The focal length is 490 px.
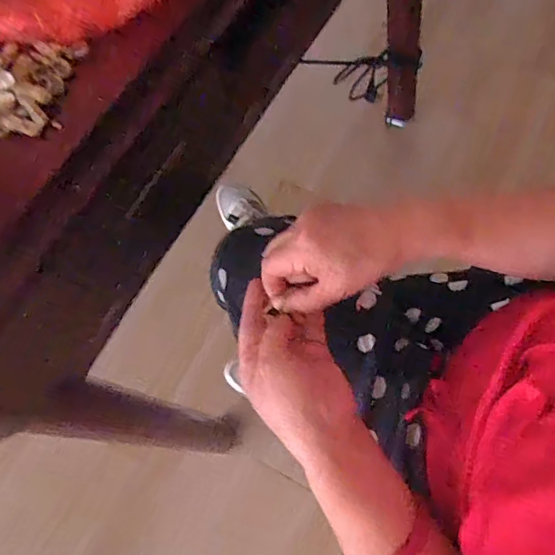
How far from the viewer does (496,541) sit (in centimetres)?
27.3

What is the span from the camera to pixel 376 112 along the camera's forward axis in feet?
3.917

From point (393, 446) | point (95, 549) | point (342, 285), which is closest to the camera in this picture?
point (342, 285)

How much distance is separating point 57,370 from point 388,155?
1.047 m

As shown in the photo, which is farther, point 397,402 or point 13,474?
point 13,474

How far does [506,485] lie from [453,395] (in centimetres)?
10.1

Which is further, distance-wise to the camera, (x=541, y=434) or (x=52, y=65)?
(x=52, y=65)

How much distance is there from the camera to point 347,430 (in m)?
0.346

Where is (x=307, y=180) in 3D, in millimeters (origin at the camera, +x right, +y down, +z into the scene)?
(94, -259, 1293)

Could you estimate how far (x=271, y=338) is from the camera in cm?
37.7

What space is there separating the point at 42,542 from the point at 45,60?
956mm

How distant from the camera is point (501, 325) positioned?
1.293 feet

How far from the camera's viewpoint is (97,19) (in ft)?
1.293

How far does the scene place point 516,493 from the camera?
0.931 ft

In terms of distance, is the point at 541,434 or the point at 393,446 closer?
the point at 541,434

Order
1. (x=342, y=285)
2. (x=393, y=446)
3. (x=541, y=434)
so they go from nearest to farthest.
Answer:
(x=541, y=434) → (x=342, y=285) → (x=393, y=446)

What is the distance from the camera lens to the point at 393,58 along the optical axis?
1.055m

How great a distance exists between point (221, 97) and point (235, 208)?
0.369 metres

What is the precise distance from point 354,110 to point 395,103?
0.106 meters

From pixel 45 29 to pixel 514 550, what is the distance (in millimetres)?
476

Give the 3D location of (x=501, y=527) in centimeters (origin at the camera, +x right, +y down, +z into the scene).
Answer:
(13.4, 14.7, 27.8)

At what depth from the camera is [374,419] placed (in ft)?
1.420

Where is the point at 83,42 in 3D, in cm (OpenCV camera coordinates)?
(-14.4, -18.4, 40.3)
